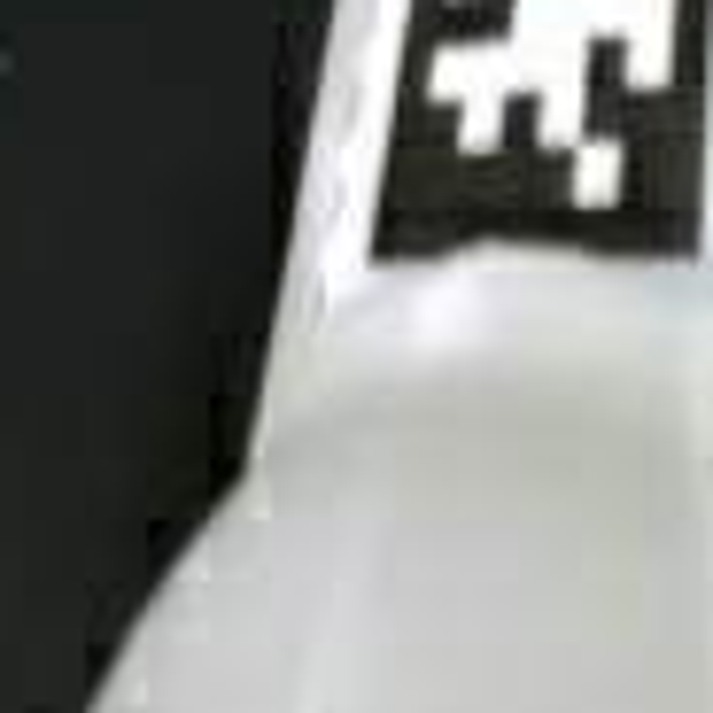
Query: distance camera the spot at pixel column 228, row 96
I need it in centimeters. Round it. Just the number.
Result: 13
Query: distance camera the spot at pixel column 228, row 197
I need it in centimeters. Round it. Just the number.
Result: 12
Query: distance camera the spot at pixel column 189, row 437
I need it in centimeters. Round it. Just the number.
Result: 12
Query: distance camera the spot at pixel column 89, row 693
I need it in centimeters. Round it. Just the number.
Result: 11
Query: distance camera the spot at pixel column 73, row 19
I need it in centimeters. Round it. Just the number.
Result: 13
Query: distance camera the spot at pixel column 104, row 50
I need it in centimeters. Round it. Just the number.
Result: 13
